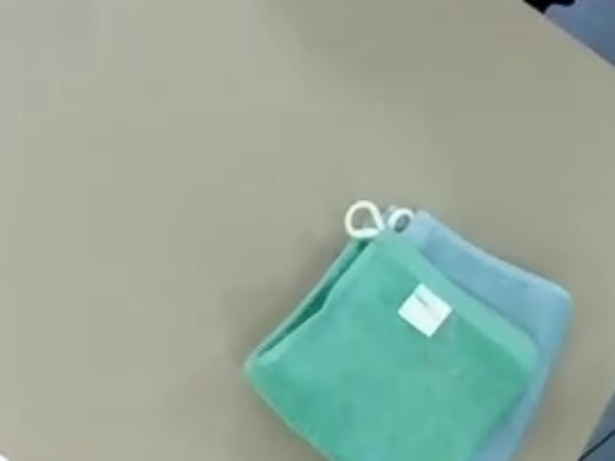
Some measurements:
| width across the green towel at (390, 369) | 0.167 m. |
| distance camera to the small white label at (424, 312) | 0.637 m. |
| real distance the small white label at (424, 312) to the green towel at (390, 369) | 0.055 m. |
